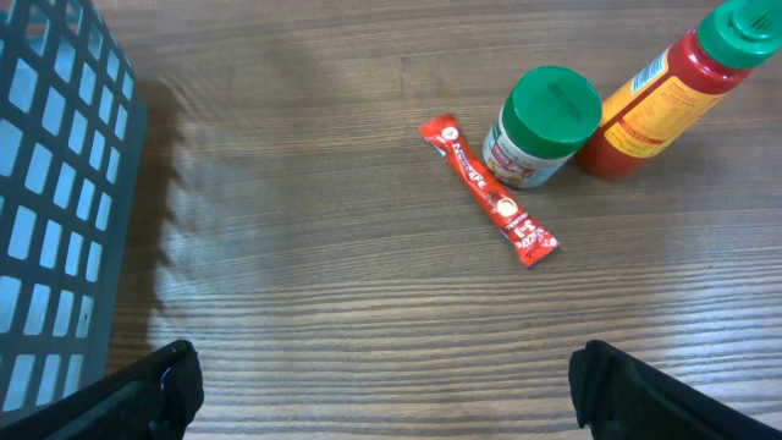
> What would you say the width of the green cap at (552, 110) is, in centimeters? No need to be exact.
Around 6 cm
